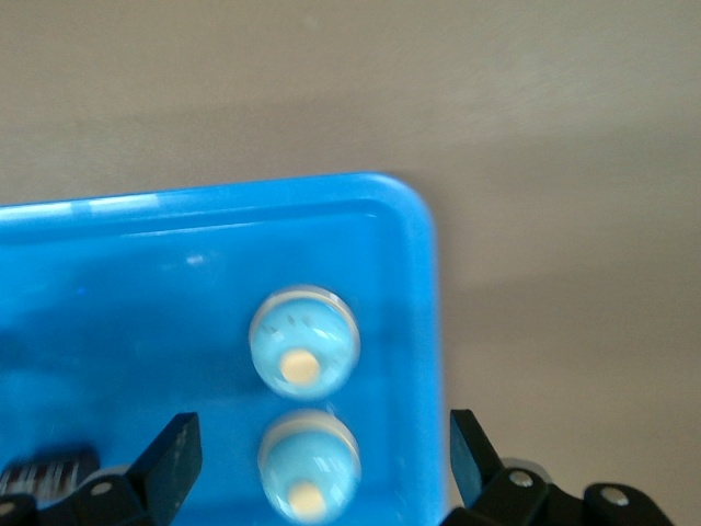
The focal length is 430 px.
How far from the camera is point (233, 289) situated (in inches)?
10.13

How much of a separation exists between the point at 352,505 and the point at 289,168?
0.231m

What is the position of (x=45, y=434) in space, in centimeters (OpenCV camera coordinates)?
(-20.2, 11.2, 27.6)

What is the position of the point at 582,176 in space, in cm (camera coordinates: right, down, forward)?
(13.7, -5.3, 25.2)

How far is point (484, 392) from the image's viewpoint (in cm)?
28.3

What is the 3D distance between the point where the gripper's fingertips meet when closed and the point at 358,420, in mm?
125

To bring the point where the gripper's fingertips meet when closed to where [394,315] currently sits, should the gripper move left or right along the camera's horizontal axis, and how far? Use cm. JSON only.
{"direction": "right", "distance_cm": 3.6}

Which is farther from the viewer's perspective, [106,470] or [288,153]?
[106,470]

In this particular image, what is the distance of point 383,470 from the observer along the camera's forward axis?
0.289 m

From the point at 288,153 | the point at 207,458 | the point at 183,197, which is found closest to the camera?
the point at 183,197

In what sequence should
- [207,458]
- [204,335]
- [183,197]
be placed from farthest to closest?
[207,458] → [204,335] → [183,197]

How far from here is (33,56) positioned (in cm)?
22.6

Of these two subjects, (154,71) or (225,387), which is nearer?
(154,71)

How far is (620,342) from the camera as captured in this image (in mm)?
278

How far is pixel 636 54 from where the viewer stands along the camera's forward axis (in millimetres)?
238

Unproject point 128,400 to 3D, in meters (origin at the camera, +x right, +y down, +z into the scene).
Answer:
(-0.145, 0.088, 0.272)

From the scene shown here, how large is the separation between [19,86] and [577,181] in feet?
1.053

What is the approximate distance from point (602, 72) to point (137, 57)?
26.0 cm

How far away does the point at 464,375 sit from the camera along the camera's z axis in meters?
0.280

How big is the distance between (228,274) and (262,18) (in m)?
0.144

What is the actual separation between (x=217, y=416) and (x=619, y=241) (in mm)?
280

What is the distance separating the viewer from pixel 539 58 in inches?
9.30

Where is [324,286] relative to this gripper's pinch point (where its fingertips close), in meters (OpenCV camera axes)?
(-0.006, -0.046, 0.095)

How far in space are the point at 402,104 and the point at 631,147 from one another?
5.49 inches

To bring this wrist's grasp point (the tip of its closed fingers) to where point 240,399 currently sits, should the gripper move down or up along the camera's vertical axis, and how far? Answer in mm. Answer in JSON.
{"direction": "down", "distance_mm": 28}

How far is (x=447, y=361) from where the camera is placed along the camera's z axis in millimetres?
276

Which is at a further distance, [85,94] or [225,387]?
[225,387]
